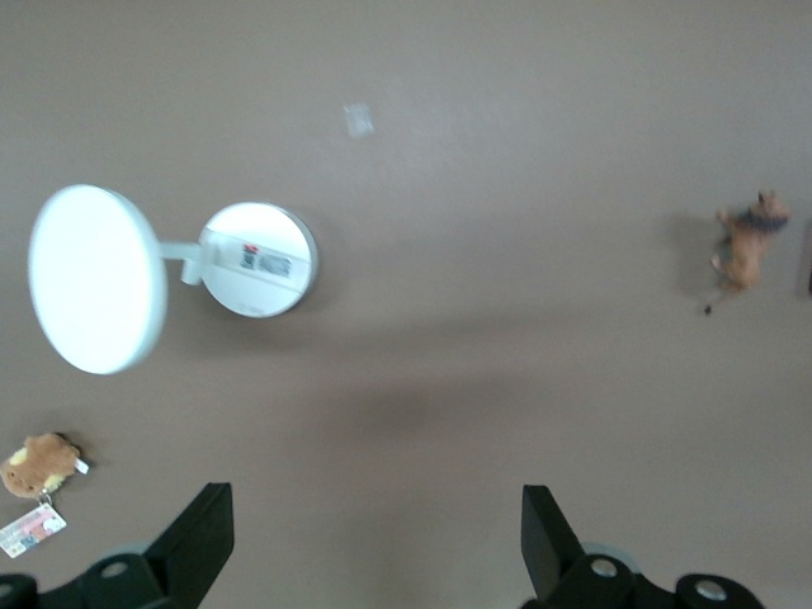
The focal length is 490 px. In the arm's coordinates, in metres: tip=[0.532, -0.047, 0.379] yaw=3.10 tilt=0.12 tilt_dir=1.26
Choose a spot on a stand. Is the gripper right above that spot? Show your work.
Stand: at (259, 256)
Going straight down, the gripper lands at: (412, 294)
Gap right in the image ≈ -0.156 m
Gap up in the image ≈ 0.048 m
Image right, in the arm's axes = (cos(yaw), sin(yaw)) = (cos(3.10), sin(3.10)) = (-0.999, 0.042)
Image up, in the arm's axes = (-sin(yaw), cos(yaw)) = (-0.042, -0.999)
Move = gap right × image right + gap up × image up = -0.156 × (-0.999, 0.042) + 0.048 × (-0.042, -0.999) = (0.154, -0.055) m
Goal = tip + move = (0.532, -0.047) + (0.154, -0.055) = (0.686, -0.102) m
Length of the move = √(0.154² + (-0.055)²) = 0.164 m
Lined up (within 0.02 m)? 0.164 ≥ 0.02, so no
